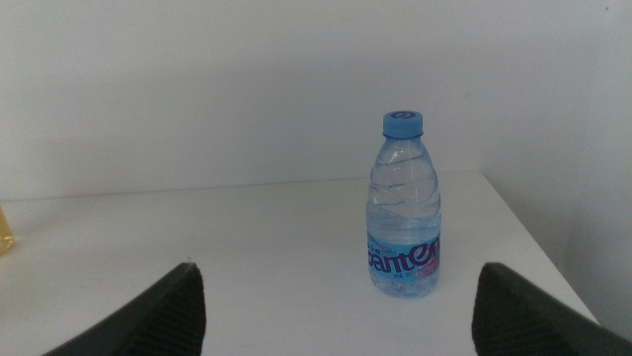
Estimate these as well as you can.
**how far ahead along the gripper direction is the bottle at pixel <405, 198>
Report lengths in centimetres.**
23.9 cm

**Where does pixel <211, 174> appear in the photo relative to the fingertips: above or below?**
above

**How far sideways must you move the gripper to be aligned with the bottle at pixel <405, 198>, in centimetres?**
6.6 cm right

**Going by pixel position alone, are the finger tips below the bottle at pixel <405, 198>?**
yes

